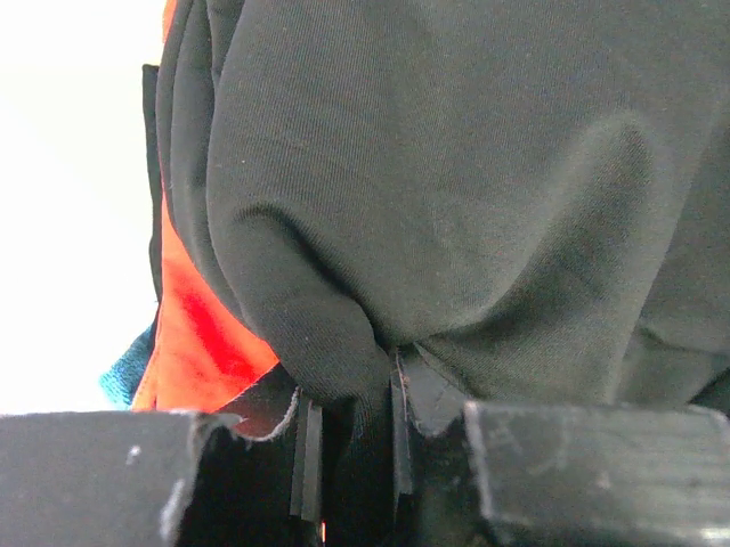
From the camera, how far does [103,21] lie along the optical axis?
272 mm

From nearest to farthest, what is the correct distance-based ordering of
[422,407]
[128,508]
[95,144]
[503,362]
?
[128,508]
[422,407]
[503,362]
[95,144]

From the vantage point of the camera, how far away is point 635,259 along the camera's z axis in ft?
0.418

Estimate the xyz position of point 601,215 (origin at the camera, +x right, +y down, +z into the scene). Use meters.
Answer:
(0.066, -0.017, 0.125)

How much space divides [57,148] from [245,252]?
27.0cm

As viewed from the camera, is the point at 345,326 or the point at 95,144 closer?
the point at 345,326

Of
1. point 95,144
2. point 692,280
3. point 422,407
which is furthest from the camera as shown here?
point 95,144

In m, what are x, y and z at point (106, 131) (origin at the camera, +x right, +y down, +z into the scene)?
(-0.166, -0.092, 0.283)

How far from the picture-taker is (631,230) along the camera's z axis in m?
0.126

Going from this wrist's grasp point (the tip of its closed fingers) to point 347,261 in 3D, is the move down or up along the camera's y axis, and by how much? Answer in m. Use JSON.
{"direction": "up", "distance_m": 0.021}

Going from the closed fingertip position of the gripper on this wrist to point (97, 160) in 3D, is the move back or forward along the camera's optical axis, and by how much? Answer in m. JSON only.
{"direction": "forward", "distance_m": 0.137}

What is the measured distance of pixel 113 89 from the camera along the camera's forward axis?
0.279 meters

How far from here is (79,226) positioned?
294 mm

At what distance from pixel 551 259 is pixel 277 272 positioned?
0.076m

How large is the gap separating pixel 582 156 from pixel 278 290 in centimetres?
8.8

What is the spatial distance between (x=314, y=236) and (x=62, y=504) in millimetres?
71

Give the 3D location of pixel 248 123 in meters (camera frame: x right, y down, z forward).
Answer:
(-0.026, -0.034, 0.098)

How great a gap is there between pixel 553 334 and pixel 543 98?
63mm

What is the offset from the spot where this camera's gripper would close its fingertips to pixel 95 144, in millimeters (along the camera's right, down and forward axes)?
(-171, -103, 136)

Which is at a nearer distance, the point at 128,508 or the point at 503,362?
the point at 128,508

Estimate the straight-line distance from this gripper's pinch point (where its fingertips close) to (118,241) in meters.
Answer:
0.220

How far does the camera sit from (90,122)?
28.3 centimetres

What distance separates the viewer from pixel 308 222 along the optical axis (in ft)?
0.313

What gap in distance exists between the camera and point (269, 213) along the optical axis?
96 mm

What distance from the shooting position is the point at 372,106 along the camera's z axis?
102 millimetres

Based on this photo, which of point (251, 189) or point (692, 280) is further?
point (692, 280)
